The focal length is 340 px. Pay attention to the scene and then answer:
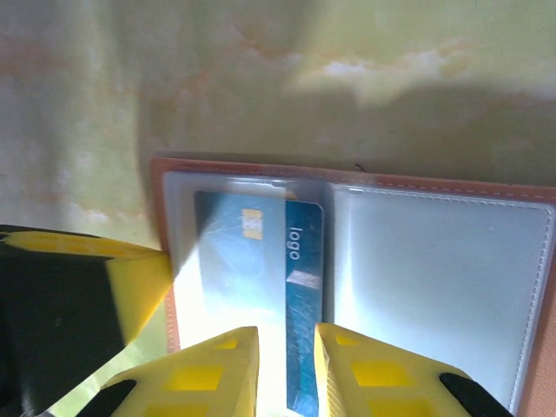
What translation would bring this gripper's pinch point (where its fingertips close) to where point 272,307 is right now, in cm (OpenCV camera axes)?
(-0.5, 0.2, 3.8)

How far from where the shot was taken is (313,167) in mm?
119

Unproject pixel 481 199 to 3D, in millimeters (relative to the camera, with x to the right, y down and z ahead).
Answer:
(54, -3, 91)

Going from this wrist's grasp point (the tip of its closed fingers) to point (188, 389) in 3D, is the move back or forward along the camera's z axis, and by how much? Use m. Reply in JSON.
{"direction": "back", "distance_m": 0.021}

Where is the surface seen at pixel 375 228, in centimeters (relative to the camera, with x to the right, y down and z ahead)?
(3.0, 0.6, 10.6)

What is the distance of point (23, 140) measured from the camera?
0.668 feet

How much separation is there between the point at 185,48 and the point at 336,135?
7.1 centimetres

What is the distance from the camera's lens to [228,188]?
130 millimetres

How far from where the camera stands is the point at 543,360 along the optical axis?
92mm

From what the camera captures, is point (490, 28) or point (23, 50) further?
point (23, 50)

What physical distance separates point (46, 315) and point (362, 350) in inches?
4.08

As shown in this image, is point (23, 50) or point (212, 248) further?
point (23, 50)

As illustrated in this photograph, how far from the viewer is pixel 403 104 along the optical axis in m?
0.100

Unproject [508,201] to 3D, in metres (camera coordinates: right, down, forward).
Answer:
(0.060, -0.002, 0.088)

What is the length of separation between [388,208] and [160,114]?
10.4cm

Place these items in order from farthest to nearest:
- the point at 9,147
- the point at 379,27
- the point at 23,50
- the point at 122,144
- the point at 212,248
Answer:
the point at 9,147, the point at 23,50, the point at 122,144, the point at 212,248, the point at 379,27

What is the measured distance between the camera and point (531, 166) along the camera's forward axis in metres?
0.089

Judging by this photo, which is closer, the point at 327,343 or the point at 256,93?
the point at 327,343

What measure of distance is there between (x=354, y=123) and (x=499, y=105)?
40 mm

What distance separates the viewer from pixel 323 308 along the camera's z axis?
12.3 cm

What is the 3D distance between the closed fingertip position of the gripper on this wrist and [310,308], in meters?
0.031

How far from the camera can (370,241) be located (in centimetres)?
10.8

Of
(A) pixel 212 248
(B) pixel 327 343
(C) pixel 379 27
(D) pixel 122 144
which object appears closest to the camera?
(B) pixel 327 343

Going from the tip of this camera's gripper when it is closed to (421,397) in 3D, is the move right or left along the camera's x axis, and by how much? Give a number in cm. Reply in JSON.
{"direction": "right", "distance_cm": 2.3}

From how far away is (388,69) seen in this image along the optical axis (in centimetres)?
10.0

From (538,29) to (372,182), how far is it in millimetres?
55
